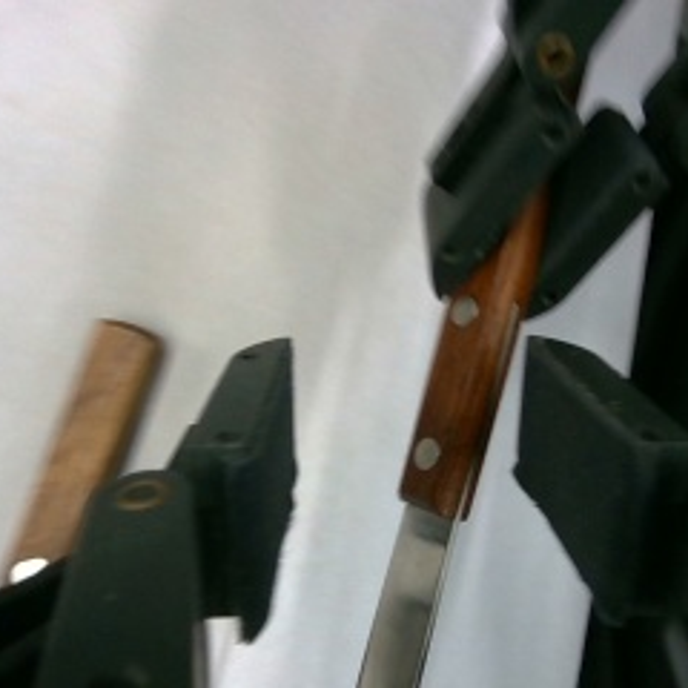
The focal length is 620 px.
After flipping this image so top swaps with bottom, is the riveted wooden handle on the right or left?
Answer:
Right
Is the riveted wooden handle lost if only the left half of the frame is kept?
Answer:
Yes
